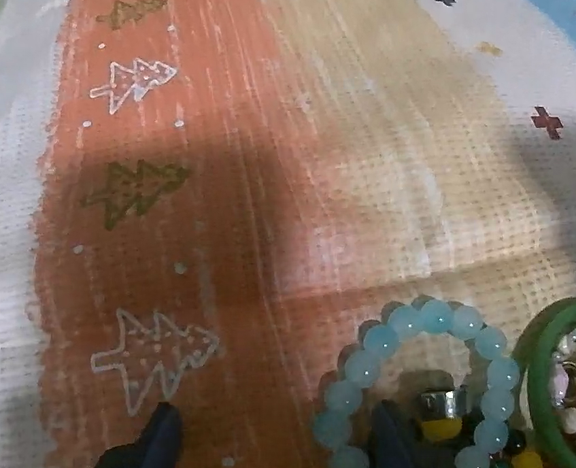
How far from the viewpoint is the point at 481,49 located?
0.203 m

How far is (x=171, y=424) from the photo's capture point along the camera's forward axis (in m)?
0.097

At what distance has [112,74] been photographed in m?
0.184

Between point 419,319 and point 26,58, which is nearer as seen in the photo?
point 419,319

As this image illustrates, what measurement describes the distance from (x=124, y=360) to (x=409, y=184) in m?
0.121

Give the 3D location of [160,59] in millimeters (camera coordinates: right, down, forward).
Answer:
(-61, -88, 188)

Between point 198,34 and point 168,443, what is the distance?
190mm

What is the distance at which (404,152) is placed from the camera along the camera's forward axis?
16.4cm

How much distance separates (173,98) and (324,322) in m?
0.117

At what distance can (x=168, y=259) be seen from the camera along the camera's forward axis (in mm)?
138

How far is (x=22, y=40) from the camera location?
20.5cm

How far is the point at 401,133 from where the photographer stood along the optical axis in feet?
0.553

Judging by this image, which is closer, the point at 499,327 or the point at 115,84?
the point at 499,327

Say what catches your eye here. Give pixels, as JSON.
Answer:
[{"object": "pale blue bead bracelet", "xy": [428, 324]}, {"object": "green bangle", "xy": [549, 337]}]

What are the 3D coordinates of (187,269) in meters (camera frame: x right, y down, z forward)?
(-0.034, 0.011, 0.137)

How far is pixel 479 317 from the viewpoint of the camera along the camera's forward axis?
13.2 centimetres

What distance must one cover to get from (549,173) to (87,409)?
20.8 cm

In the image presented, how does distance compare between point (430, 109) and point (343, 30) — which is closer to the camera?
point (430, 109)
